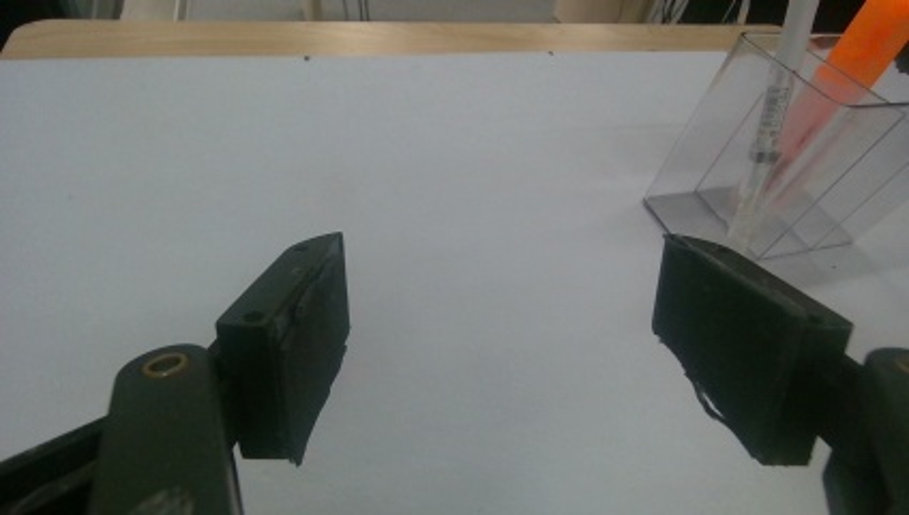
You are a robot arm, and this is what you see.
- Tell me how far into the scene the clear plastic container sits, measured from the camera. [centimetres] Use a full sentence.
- The distance between the camera and the clear plastic container comes out to 20.6 centimeters.
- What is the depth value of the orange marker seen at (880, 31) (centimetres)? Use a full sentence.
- The orange marker seen at (880, 31) appears at a camera distance of 21.5 centimeters.
